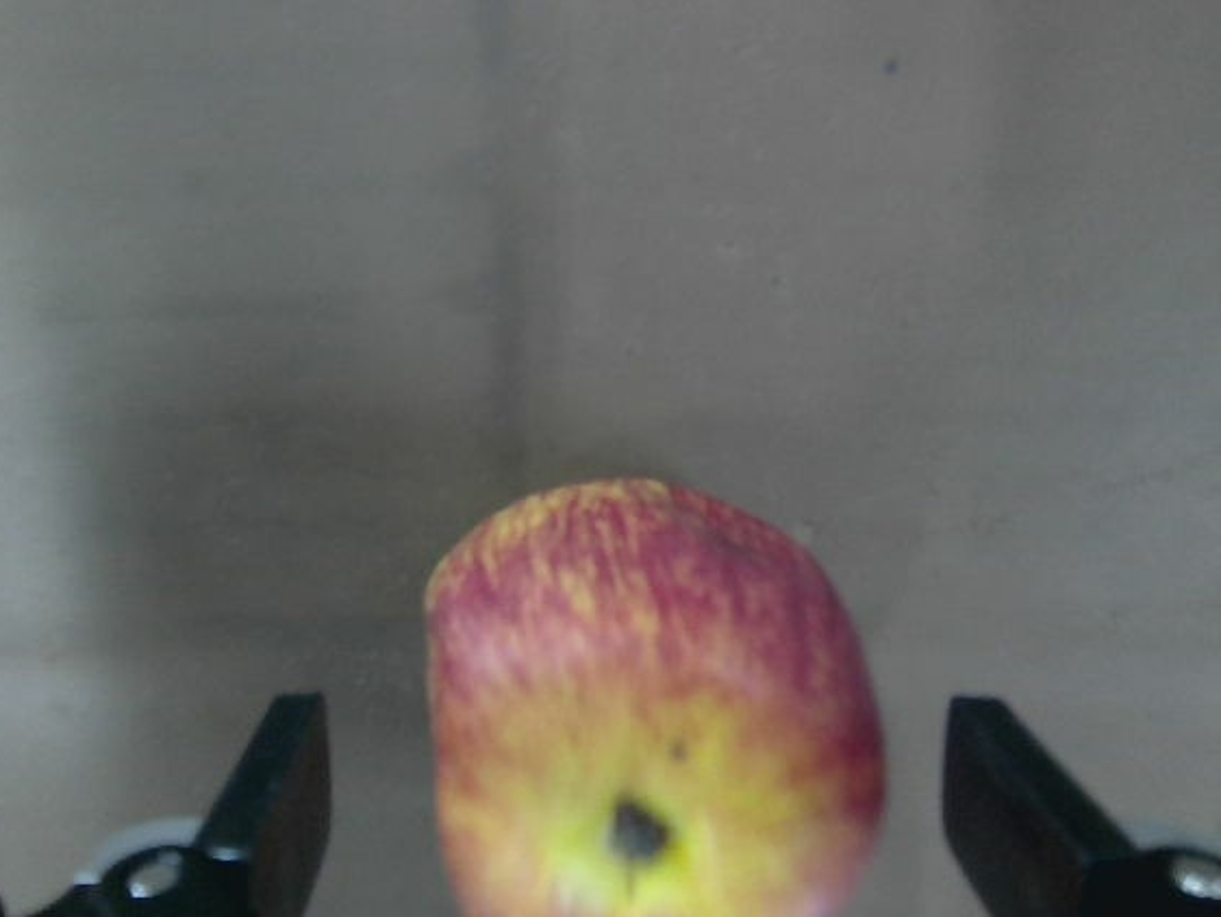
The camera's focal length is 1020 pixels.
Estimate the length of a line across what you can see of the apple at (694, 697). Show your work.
Real span ≈ 5.7 cm
Edges: (431, 697), (872, 697)
Span in the image = 872 − 431 = 441 px
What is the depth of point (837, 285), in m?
0.167
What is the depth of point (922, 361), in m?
0.169
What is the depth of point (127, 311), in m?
0.172
